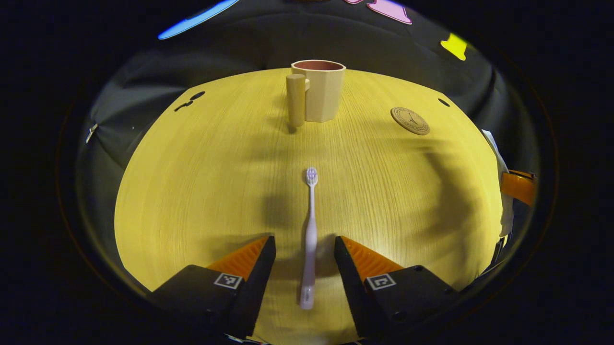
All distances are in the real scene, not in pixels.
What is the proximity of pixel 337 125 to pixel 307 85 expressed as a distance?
8.9 cm

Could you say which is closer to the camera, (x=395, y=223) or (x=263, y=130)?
(x=395, y=223)

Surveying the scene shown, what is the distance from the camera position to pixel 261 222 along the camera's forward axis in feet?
0.487

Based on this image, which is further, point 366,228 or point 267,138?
point 267,138

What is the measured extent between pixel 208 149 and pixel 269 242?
181 mm

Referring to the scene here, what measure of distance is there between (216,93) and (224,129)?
205 millimetres

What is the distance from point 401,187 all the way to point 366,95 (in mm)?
251

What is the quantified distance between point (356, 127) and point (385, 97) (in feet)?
0.585

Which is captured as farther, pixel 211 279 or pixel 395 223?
pixel 395 223

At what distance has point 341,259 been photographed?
0.356ft

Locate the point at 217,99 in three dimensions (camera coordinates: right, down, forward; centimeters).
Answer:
(-21.0, -20.8, 28.1)

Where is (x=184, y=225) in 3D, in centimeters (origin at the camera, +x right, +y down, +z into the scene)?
(-15.2, 7.1, 14.0)

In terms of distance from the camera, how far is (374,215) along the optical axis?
152 mm

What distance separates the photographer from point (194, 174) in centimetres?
17.7

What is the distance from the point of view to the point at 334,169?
0.594ft

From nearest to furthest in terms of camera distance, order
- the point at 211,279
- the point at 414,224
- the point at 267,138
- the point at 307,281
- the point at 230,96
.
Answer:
1. the point at 211,279
2. the point at 307,281
3. the point at 414,224
4. the point at 267,138
5. the point at 230,96

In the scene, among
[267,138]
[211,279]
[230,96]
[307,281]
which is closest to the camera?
[211,279]

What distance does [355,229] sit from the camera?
14.4 centimetres

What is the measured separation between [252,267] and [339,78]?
0.242 m

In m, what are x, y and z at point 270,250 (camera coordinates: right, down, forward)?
(-0.030, 0.074, 0.118)

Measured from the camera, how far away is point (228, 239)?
0.137m

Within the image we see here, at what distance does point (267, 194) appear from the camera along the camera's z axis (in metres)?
0.165

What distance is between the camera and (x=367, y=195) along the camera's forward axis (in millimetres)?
164
